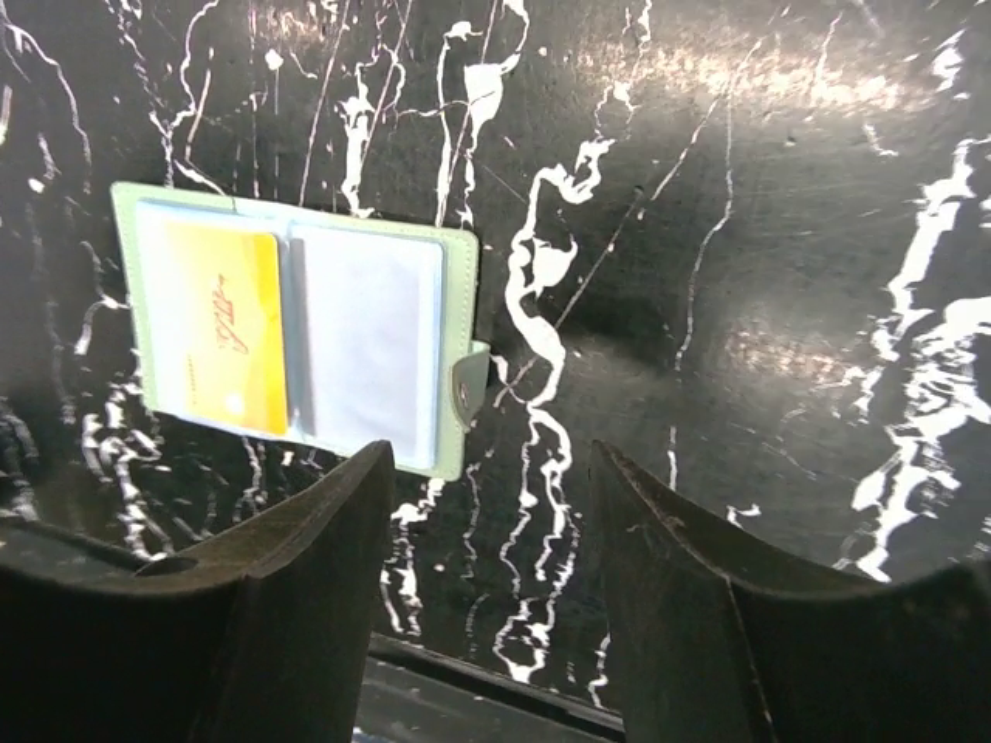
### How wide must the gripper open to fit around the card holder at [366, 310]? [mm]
97

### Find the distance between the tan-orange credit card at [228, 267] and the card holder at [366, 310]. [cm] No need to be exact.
6

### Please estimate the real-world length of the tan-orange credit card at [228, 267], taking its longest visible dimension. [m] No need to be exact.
0.09

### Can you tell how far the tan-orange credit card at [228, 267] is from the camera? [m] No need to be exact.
0.24

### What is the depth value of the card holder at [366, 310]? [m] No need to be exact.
0.23

